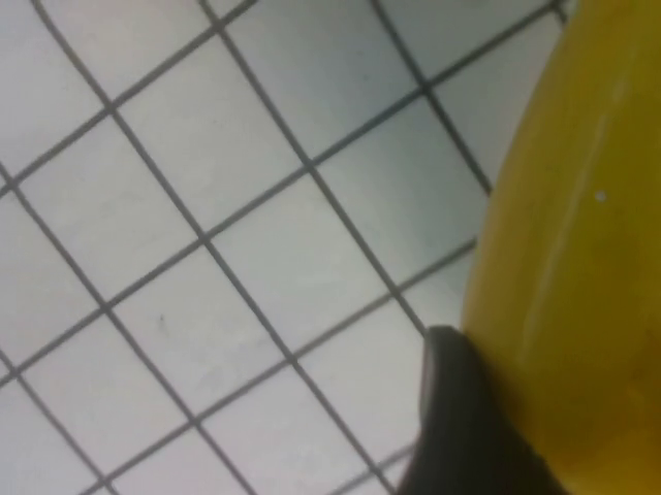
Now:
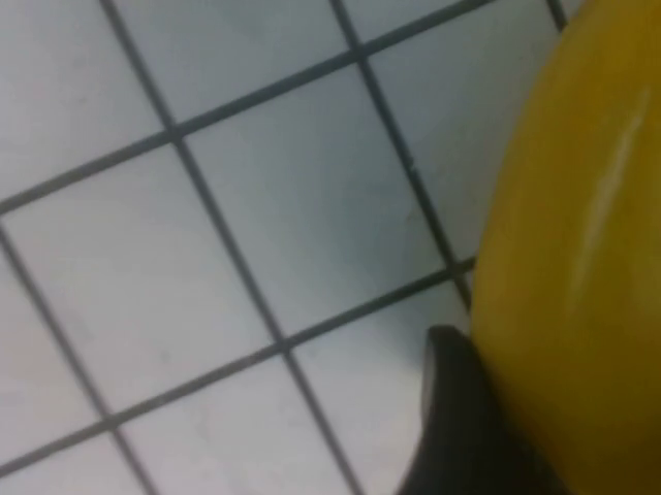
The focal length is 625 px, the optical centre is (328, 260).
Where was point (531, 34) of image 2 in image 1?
out of view
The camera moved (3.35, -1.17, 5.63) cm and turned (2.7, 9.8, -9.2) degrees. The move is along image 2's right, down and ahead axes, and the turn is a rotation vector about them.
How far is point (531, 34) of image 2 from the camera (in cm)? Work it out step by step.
Same point in image 1: out of view, so can't triangulate
Depth: about 15.1 cm
